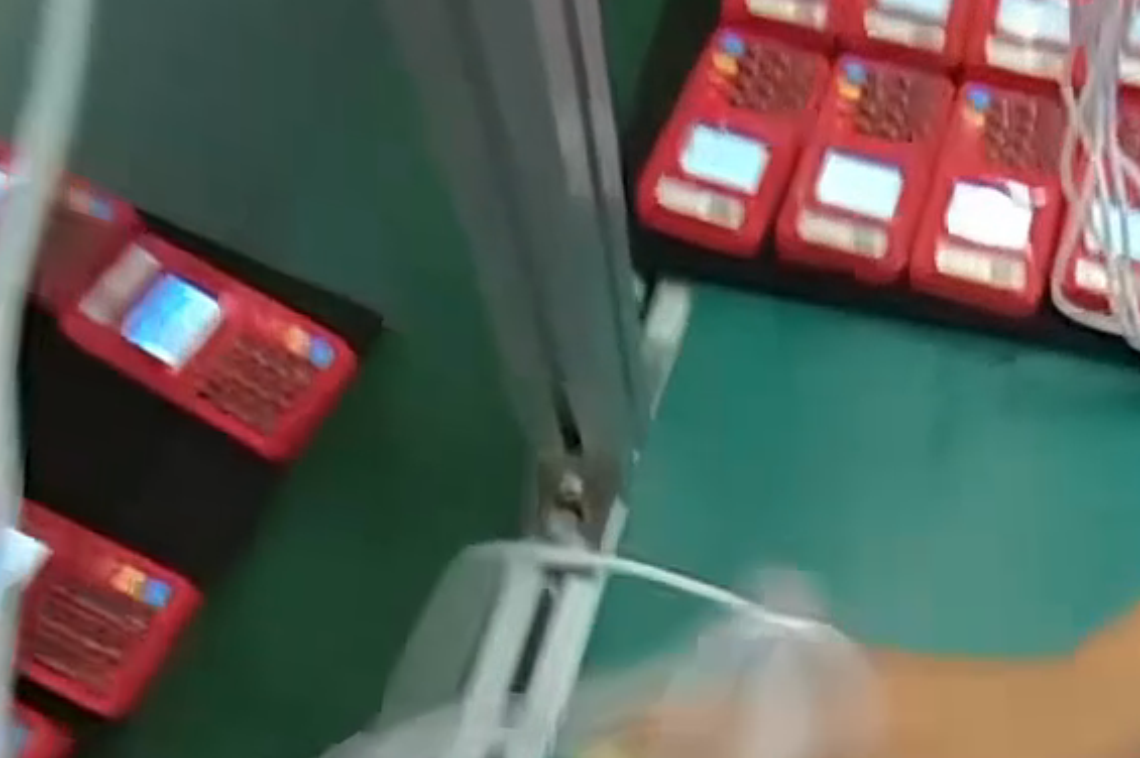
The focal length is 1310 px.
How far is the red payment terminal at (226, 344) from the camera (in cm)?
57.7
